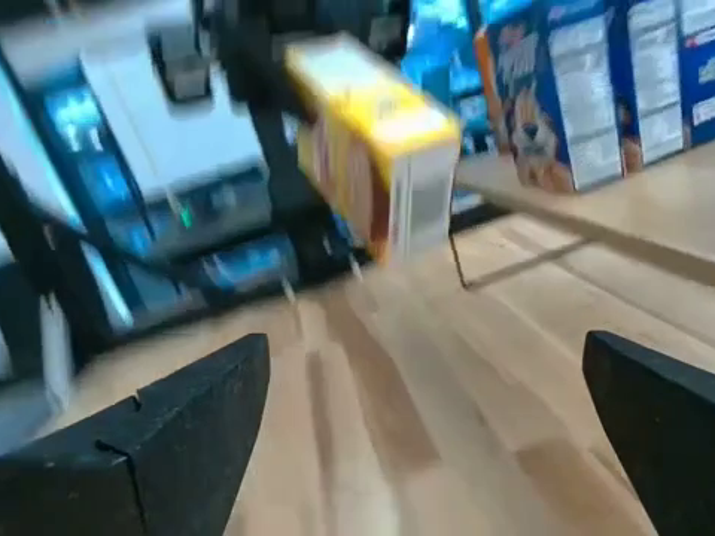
Q: If I push the carton located at (642, 30) from its right side, will it move toward the centre or away from the centre of the photo?
A: toward the centre
Q: If the carton located at (642, 30) must leave the photo by the nearest side, which way does it travel, right or left?
A: right
